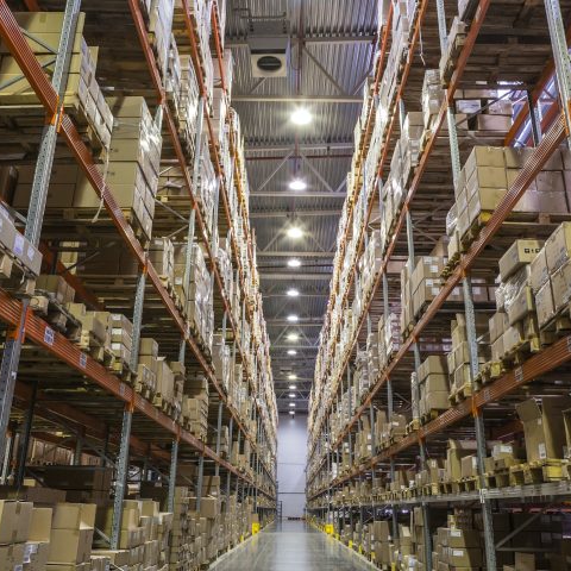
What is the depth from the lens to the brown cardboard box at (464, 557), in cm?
571.5
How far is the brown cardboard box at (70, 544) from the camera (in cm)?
407.0
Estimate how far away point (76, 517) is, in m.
4.152
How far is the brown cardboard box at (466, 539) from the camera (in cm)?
577.7
